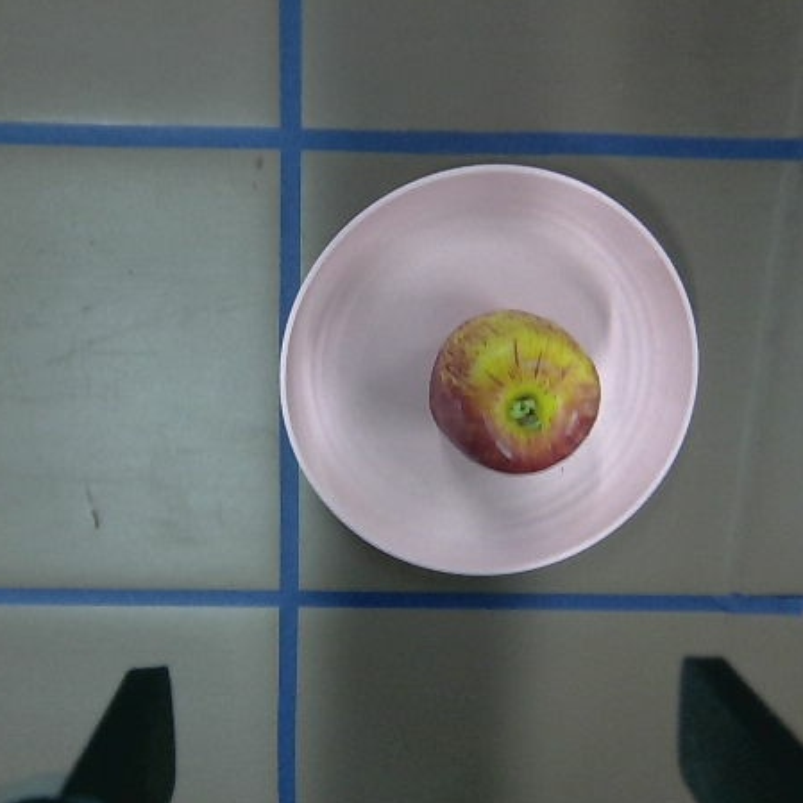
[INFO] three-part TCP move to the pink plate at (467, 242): right by 4.1 centimetres, up by 10.0 centimetres and forward by 24.7 centimetres
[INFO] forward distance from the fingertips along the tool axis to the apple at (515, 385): 18.6 centimetres
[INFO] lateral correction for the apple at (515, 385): right
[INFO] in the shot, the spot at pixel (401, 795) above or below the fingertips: below
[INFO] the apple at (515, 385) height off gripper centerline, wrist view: up by 3.7 centimetres
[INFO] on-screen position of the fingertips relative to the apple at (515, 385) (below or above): below
